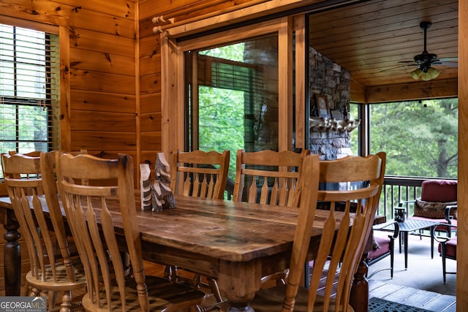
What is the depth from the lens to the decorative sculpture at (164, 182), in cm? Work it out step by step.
Edge pixels: (162, 152), (163, 209)
Real size across the view ~ 28.0 cm
Size in pixels = sqrt((163 - 162)**2 + (209 - 152)**2) = 57 px
Focal length ~ 470 px
Distance from the camera = focal length * real size / size in pixels = 470 * 28.0 / 57 = 230.9 cm
